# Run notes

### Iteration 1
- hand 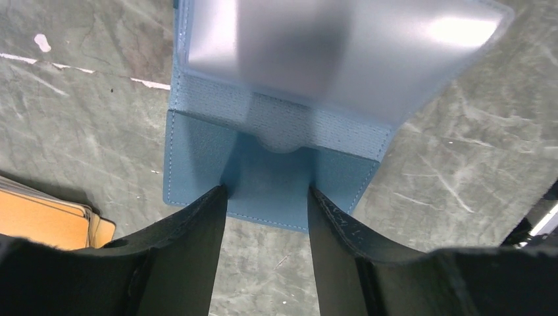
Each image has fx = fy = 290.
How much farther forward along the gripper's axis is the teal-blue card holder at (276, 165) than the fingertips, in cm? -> 0.9cm.

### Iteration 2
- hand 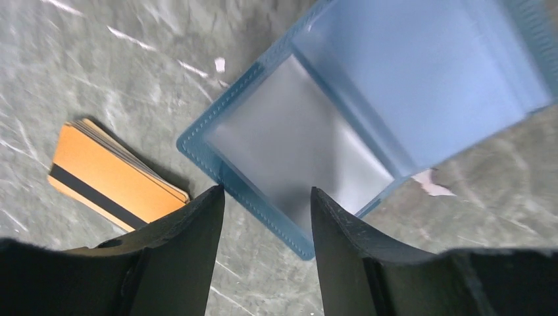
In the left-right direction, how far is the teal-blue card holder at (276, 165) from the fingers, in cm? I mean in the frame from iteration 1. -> 0.5cm to the right.
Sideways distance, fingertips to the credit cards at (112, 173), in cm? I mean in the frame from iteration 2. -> 10.0cm to the left.
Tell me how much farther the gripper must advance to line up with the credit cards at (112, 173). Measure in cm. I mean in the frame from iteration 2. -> 2.6cm.
